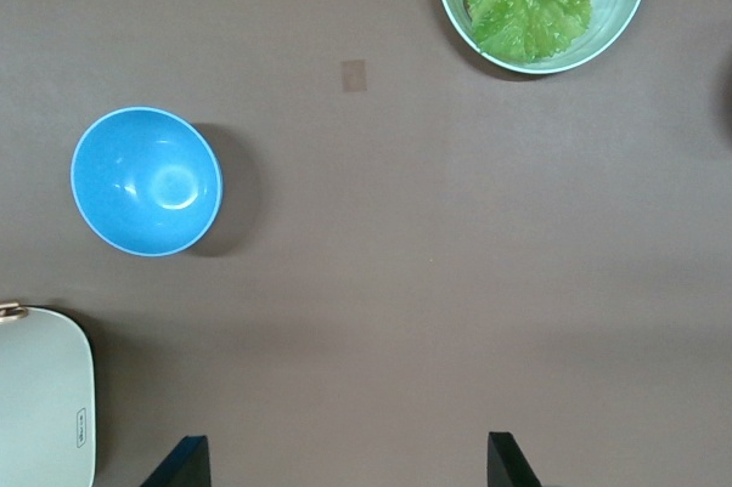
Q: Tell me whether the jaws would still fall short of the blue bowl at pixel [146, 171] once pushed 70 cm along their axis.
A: no
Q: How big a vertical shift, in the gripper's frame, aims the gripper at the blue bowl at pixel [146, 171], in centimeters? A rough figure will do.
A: Move 13 cm up.
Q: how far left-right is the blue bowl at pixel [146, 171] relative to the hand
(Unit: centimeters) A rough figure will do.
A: For the blue bowl at pixel [146, 171]: 22 cm to the left.
